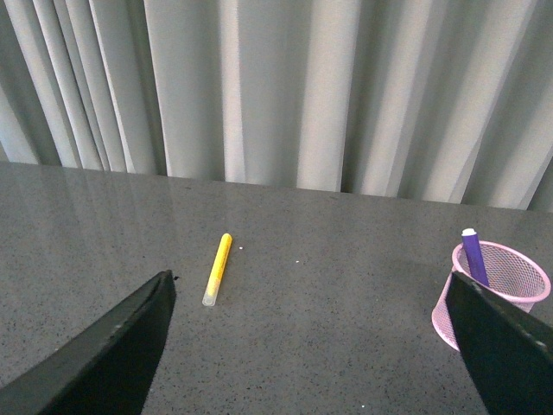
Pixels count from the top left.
### how far sideways is the purple pen from the tool tip
Use millimeters.
199 right

### Is the yellow marker left or right of the robot hand?
left

### What vertical offset, in the gripper frame, lies between the yellow marker and the gripper's approach axis? Use millimeters.
231 down

### How far ahead of the fingertips, in the direction they point, is the yellow marker? Use millimeters. Just the number.
238

